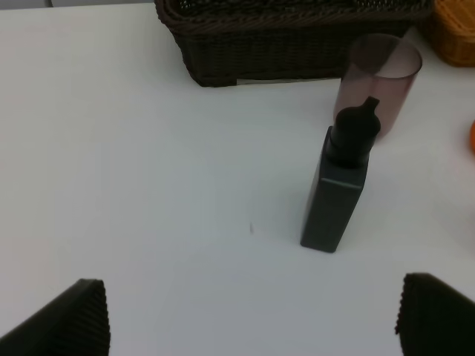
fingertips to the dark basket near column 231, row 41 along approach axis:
386 millimetres
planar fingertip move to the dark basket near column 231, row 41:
left 11 millimetres, up 25 millimetres
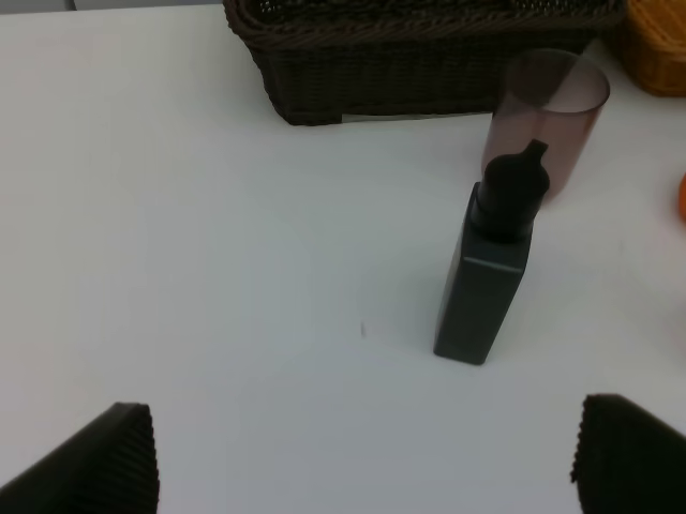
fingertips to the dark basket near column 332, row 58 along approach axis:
385 millimetres
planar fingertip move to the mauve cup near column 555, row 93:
right 145 millimetres, up 3 millimetres
